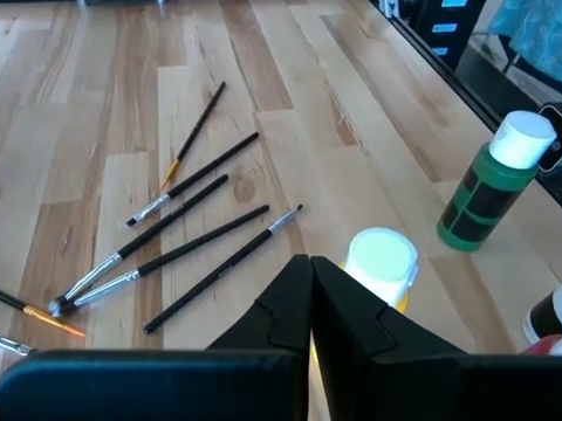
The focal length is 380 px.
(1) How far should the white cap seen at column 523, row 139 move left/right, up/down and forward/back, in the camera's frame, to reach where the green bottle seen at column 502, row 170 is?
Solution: Left: 0.1 in / down: 0.6 in / forward: 0.6 in.
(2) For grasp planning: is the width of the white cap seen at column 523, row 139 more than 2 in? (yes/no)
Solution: No.
